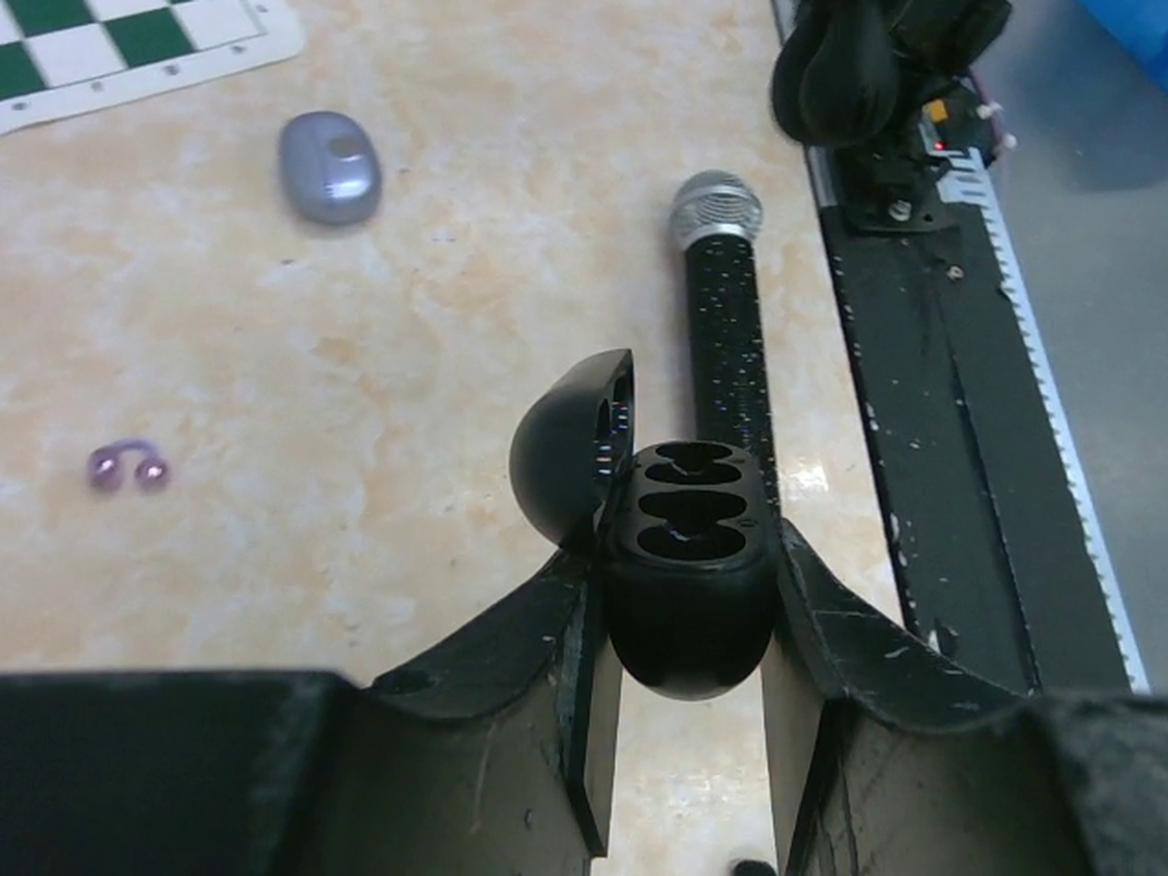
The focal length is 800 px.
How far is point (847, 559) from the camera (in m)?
0.415
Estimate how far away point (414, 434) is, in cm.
38.8
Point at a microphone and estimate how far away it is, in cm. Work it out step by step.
Position in the image: (717, 215)
Edges: (688, 345), (763, 341)
Size in pixels = √((763 - 688)² + (345 - 341)²) = 75 px
Physical size ≈ 3.9 cm
Distance = focal length × physical size / size in pixels = 800 × 3.9 / 75 = 41.6 cm
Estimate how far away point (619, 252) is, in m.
0.456
